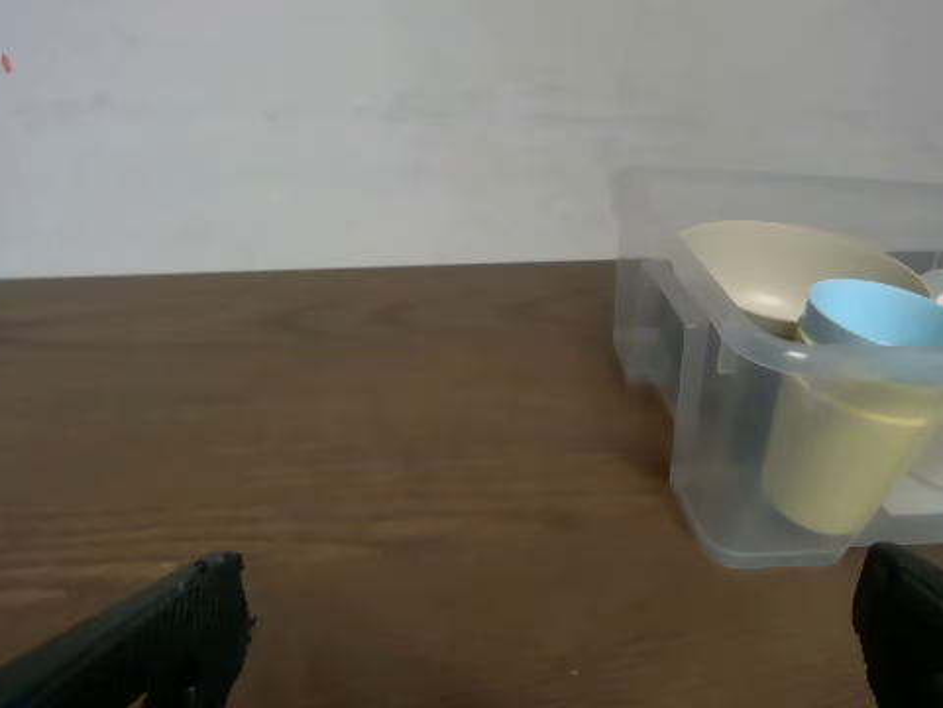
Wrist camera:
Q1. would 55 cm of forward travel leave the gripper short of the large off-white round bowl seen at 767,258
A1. No.

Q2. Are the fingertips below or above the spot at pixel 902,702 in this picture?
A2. Above.

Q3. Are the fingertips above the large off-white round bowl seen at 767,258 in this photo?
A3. No.

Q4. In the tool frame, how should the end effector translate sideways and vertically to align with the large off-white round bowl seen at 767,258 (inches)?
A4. 6.7 in to the right / 2.8 in down.

